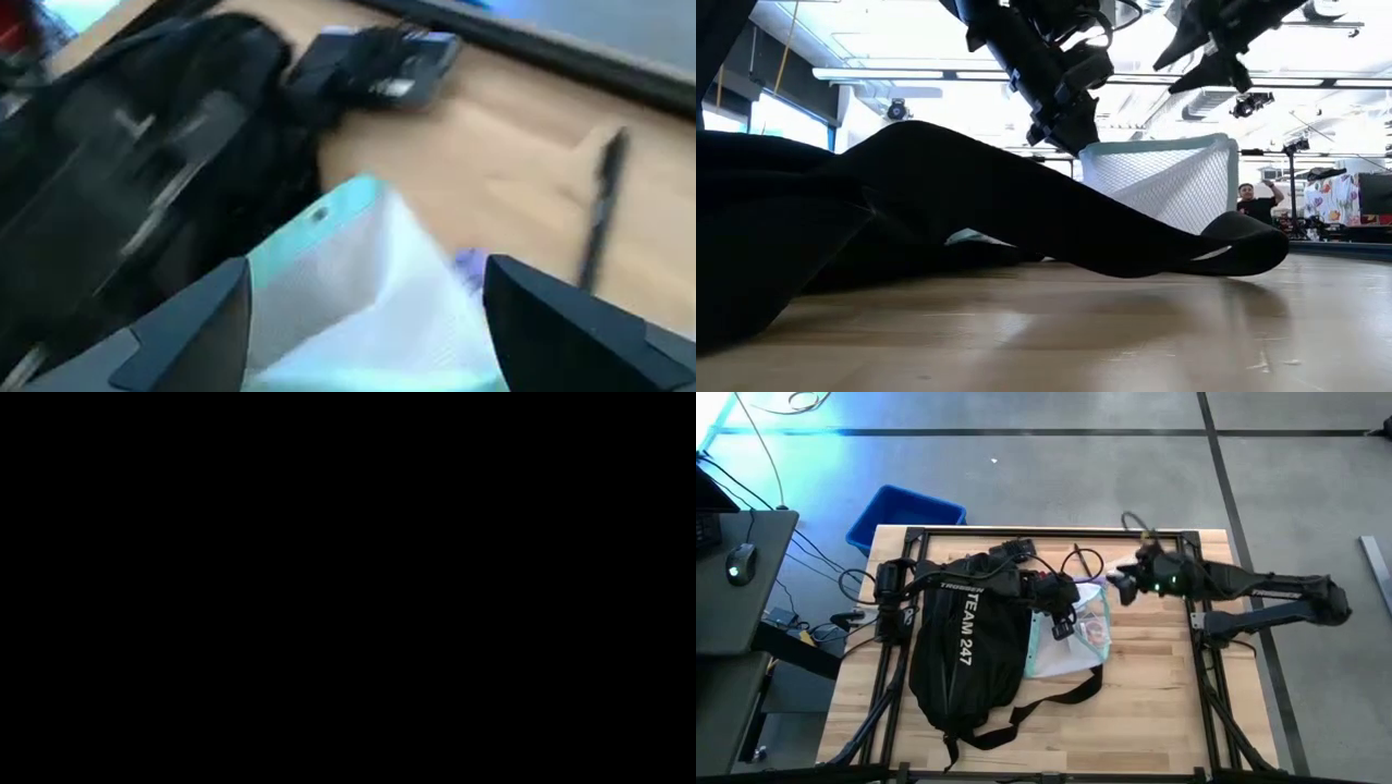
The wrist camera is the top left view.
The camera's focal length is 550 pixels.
Q1. How far away does the dark pen at pixel (599, 214) sit from the point where this was shot (cm)?
A1. 35.0 centimetres

Q2. Quick one: lateral offset from the jaws to the dark pen at pixel (599, 214) (cm)?
A2. 16.8 centimetres right

